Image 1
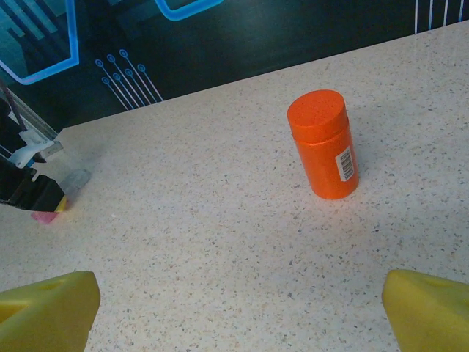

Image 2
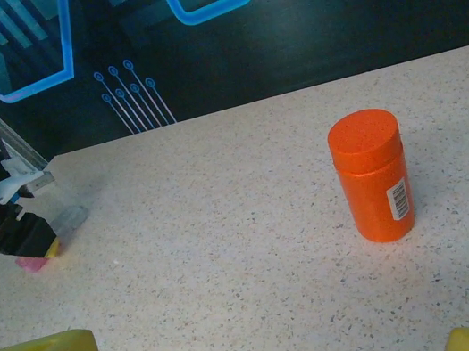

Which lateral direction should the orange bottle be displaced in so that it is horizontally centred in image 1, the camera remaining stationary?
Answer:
Left.
